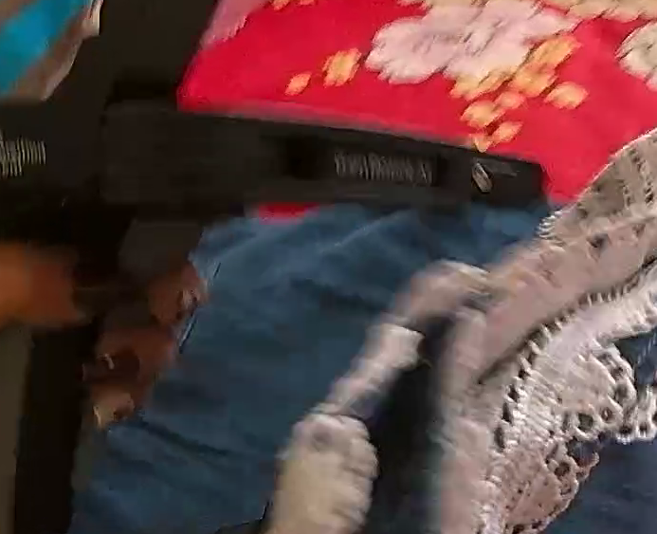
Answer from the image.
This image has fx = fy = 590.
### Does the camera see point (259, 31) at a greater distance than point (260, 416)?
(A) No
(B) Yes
(B) Yes

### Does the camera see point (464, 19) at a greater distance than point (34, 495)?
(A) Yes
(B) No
(A) Yes

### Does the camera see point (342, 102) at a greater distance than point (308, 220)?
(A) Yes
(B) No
(A) Yes

